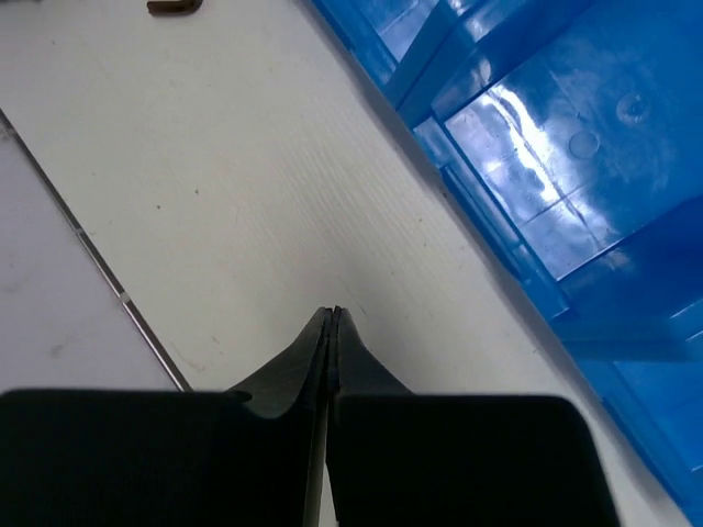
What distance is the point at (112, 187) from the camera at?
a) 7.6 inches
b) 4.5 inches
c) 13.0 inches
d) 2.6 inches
c
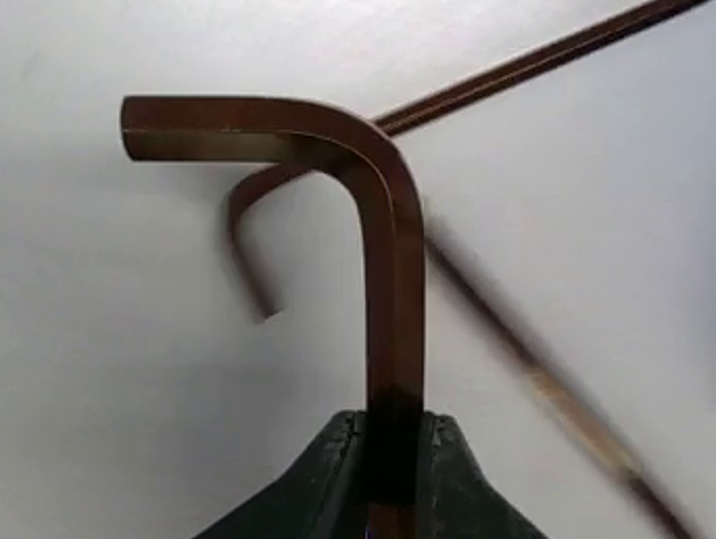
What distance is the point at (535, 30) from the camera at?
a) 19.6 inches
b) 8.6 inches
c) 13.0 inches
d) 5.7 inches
b
